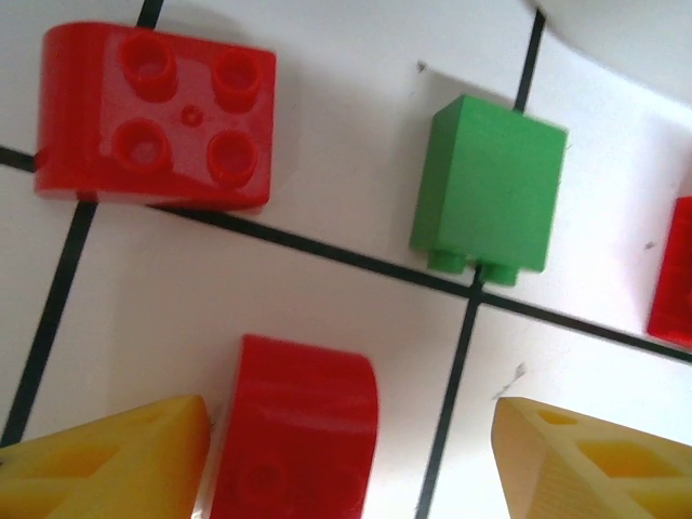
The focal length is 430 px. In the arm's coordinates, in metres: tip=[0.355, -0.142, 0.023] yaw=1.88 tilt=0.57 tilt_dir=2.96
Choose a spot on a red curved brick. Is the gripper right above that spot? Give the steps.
Red curved brick: pixel (292, 431)
Spot straight below the gripper: (350, 417)
Gap right in the image ≈ -0.016 m
Gap up in the image ≈ 0.003 m
Image right, in the arm's axes = (cos(yaw), sin(yaw)) = (cos(1.88), sin(1.88)) = (-0.304, 0.953)
Image up, in the arm's axes = (-sin(yaw), cos(yaw)) = (-0.953, -0.304)
Move = gap right × image right + gap up × image up = -0.016 × (-0.304, 0.953) + 0.003 × (-0.953, -0.304) = (0.002, -0.016) m
Target = tip + move = (0.355, -0.142) + (0.002, -0.016) = (0.357, -0.158) m
Length of the move = √(0.002² + (-0.016)²) = 0.016 m
Lined up (within 0.02 m)? 0.016 < 0.02, so yes
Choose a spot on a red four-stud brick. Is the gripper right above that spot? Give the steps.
Red four-stud brick: pixel (158, 114)
Spot straight below the gripper: (350, 417)
Gap right in the image ≈ -0.039 m
Gap up in the image ≈ 0.062 m
Image right, in the arm's axes = (cos(yaw), sin(yaw)) = (cos(1.88), sin(1.88)) = (-0.304, 0.953)
Image up, in the arm's axes = (-sin(yaw), cos(yaw)) = (-0.953, -0.304)
Move = gap right × image right + gap up × image up = -0.039 × (-0.304, 0.953) + 0.062 × (-0.953, -0.304) = (-0.047, -0.056) m
Target = tip + move = (0.355, -0.142) + (-0.047, -0.056) = (0.308, -0.198) m
Length of the move = √((-0.047)² + (-0.056)²) = 0.073 m
Lined up (within 0.02 m)? 0.073 ≥ 0.02, so no
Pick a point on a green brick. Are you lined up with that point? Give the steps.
Green brick: pixel (492, 189)
Spot straight below the gripper: (350, 417)
Gap right in the image ≈ 0.035 m
Gap up in the image ≈ 0.052 m
Image right, in the arm's axes = (cos(yaw), sin(yaw)) = (cos(1.88), sin(1.88)) = (-0.304, 0.953)
Image up, in the arm's axes = (-sin(yaw), cos(yaw)) = (-0.953, -0.304)
Move = gap right × image right + gap up × image up = 0.035 × (-0.304, 0.953) + 0.052 × (-0.953, -0.304) = (-0.060, 0.018) m
Target = tip + move = (0.355, -0.142) + (-0.060, 0.018) = (0.295, -0.124) m
Length of the move = √((-0.060)² + 0.018²) = 0.063 m
Lined up (within 0.02 m)? 0.063 ≥ 0.02, so no
